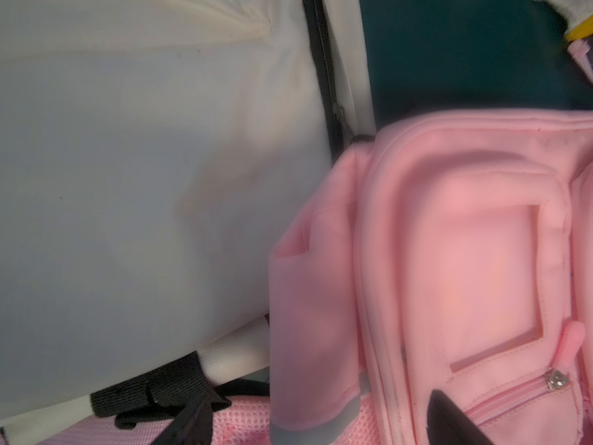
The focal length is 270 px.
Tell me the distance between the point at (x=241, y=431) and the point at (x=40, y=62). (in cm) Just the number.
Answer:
22.5
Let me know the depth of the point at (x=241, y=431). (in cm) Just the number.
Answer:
15.6
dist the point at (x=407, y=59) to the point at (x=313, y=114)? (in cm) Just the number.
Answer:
9.1
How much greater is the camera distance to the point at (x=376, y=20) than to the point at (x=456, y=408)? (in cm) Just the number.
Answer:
12.9
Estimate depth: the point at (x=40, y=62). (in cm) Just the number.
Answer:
16.5
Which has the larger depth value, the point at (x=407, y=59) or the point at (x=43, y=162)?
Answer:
point at (x=407, y=59)
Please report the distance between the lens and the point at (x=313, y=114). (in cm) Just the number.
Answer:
18.1
